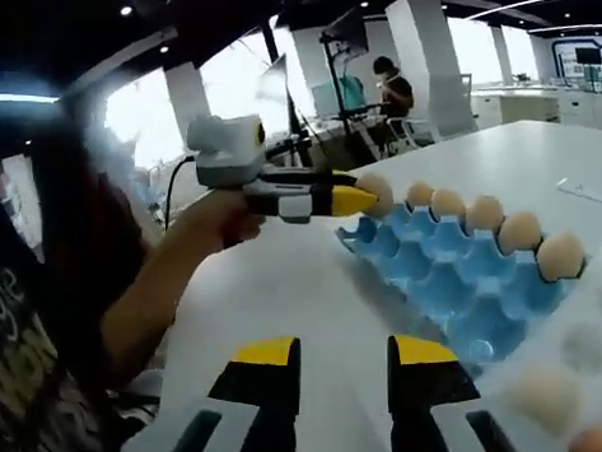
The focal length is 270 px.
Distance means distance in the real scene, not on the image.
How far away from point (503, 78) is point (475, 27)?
1361 millimetres

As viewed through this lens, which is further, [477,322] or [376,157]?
[376,157]

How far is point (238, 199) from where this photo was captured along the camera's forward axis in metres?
0.258

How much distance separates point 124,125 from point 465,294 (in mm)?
5214

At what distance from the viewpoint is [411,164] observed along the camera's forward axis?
57.1 centimetres

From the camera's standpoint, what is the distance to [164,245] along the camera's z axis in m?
0.267

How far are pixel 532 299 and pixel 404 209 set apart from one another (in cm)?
20.3

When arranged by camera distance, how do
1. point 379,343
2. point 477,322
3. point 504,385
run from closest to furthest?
point 504,385 → point 477,322 → point 379,343

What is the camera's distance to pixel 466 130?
164.8 centimetres

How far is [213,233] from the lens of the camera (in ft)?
0.905

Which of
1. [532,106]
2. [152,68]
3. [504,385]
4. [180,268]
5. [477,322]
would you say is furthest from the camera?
[152,68]

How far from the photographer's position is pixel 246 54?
12.777ft

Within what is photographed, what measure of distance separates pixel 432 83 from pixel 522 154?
1504mm

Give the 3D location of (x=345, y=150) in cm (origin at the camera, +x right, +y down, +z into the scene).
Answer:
(38.1, -65.8, 225.9)

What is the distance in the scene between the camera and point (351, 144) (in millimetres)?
2190

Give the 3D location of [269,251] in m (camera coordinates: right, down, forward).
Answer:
(-0.048, 0.038, 0.401)

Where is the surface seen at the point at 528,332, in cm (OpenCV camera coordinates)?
(12.9, 6.7, 10.5)

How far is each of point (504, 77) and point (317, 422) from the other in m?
6.886

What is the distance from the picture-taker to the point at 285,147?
71.2cm

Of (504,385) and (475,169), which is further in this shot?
(475,169)

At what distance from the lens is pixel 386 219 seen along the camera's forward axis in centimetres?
28.9

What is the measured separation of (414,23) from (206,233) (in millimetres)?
4495

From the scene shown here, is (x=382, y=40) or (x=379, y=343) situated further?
(x=382, y=40)
